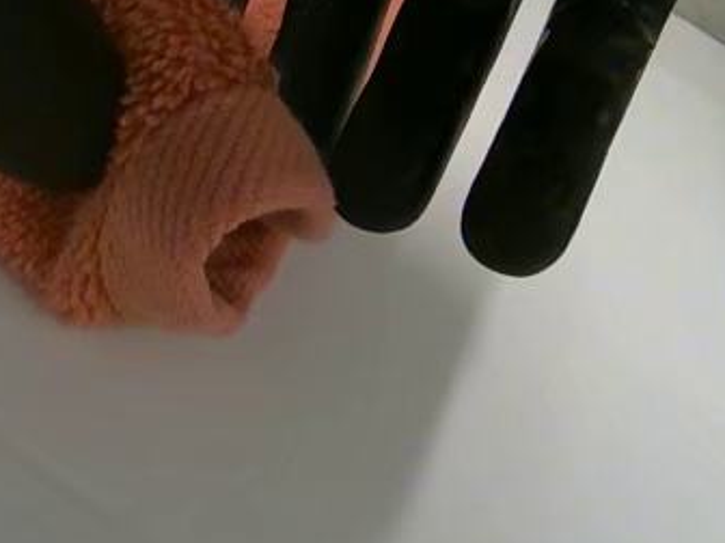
Find the real distance, not the image one, between the spot at [441, 481] and the spot at [650, 121]. In centimeters, please. A rough figure will do. Reply in plain English. A string stretched from the spot at [441, 481] to the spot at [650, 121] would measure 26 cm.
how far away is the spot at [441, 481] from the camera in this shot
In centimeters, please. A rough figure will do. Reply in plain English. The spot at [441, 481] has a depth from the camera of 21 cm.
How far is the spot at [542, 455] from me, looking through this camera? In centimeters, please. A rough figure will do. Reply in plain English. Measured from the camera, the spot at [542, 455] is 23 cm away.
Tell me how far into the scene the spot at [674, 136] sits, measured from the camera. In centimeters, please. A rough figure will do. Reply in plain English. In this image, the depth of the spot at [674, 136] is roughly 41 cm.
which of the spot at [529, 442] and the spot at [650, 121] does the camera see from farther away
Reply in plain English. Of the spot at [529, 442] and the spot at [650, 121], the one sitting further away is the spot at [650, 121].
Where along the depth axis is the spot at [695, 190], counting from the camera? In centimeters, please. A rough figure will do. Reply in plain English. From where the picture was taken, the spot at [695, 190] is about 38 cm away.
Report the depth value at the spot at [467, 494]. In centimeters, please. A rough figure will do. Reply in plain English. In camera coordinates, the spot at [467, 494] has a depth of 21 cm.
